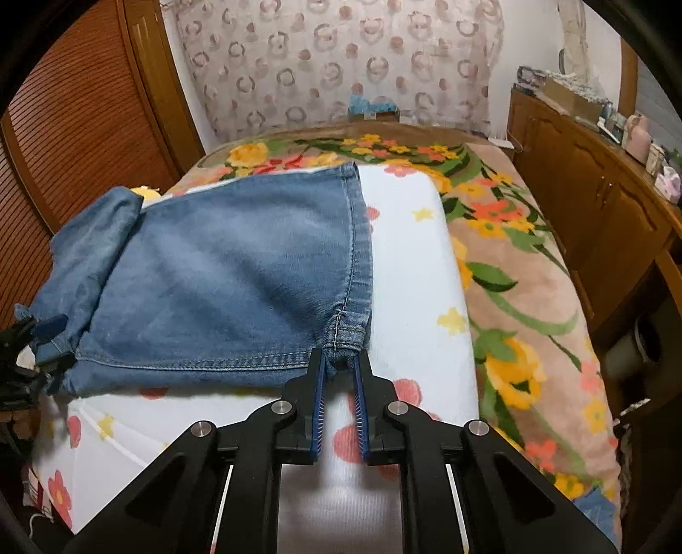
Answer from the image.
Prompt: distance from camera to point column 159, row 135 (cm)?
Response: ~99.4 centimeters

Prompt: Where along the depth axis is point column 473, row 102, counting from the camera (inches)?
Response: ~53.1 inches

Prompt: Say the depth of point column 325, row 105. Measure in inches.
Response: ~62.5 inches

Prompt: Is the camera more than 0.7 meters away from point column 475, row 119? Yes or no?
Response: Yes

